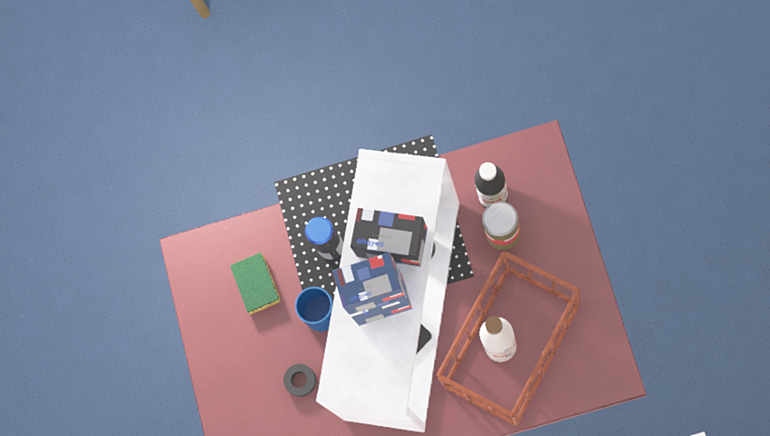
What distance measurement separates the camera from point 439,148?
3475mm

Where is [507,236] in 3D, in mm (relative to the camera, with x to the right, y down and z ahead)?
(226, 35, 2540)

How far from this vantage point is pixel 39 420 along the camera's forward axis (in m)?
3.44

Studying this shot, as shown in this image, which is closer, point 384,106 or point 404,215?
point 404,215

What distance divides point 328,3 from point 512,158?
1111 mm

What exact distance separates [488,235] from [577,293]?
211 millimetres

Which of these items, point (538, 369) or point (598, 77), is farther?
point (598, 77)

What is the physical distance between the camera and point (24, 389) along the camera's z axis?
3.46 metres

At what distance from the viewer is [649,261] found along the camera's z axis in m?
3.33

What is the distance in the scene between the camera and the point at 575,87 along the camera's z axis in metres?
3.47

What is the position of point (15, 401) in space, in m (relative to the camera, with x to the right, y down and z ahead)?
(-0.931, 0.462, 3.457)

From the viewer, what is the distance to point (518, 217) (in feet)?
8.32

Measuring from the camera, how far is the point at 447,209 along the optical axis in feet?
8.72

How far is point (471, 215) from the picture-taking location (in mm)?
2667

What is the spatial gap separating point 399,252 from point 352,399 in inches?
10.27

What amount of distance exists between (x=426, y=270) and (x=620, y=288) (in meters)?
1.10

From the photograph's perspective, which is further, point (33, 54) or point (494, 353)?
point (33, 54)
